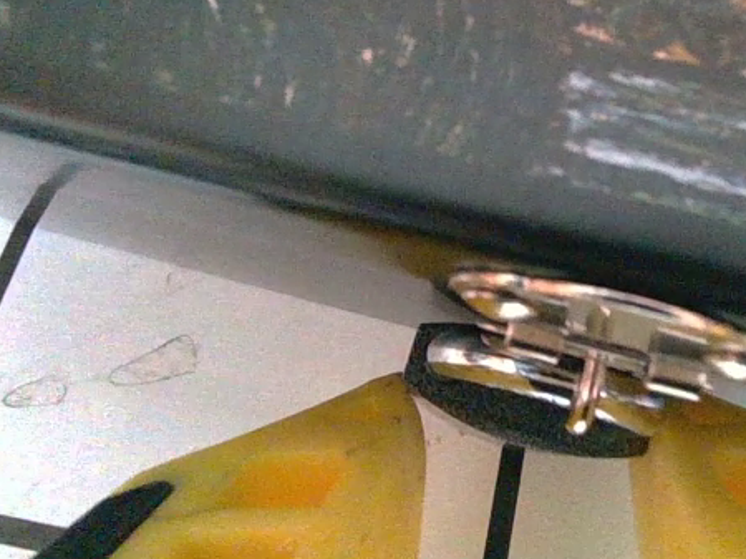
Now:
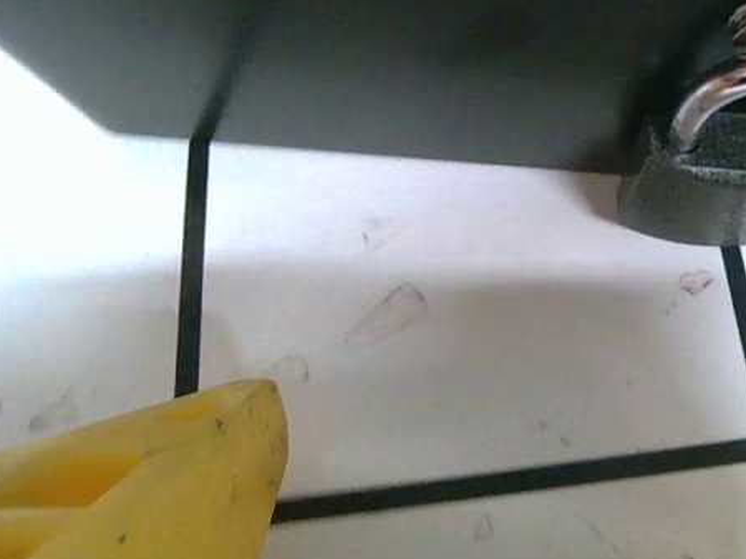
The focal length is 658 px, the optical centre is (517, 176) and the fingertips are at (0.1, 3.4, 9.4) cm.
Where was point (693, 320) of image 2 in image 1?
[455, 461]
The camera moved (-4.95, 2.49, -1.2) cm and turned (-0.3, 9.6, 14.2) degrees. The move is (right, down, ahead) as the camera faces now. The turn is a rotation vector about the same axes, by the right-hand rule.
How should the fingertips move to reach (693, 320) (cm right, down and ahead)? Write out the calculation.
Same point in image 1: (455, 461)
Lens distortion: small
Corrected for the turn = (455, 461) rotated by (0.3, -9.6, -14.2) degrees = (416, 483)
Parallax in x = 416 − 693 = -277 px
Pixels from centre = 416 − 517 = -101 px
Depth = (focal length × move right − pixels from centre × move ahead) ÷ parallax = (658 × (-4.95) − (-101) × (-1.2)) ÷ (-277) = (-3257.1 − 121.2) ÷ (-277) = -3378.3 ÷ (-277) = 12.2 cm
Right of the camera = (x − centre x) × depth ÷ focal length = (693 − 517) × 12.2 ÷ 658 = 3.3 cm
Down from the camera = (y − centre y) × depth ÷ focal length = (320 − 176) × 12.2 ÷ 658 = 2.7 cm
From the fingertips = (right, down, depth) − fingertips = (3.3, 2.7, 12.2) − (0.1, 3.4, 9.4) = (3.2, -0.7, 2.8) cm
If I closed now, would that point be between the fingertips? no
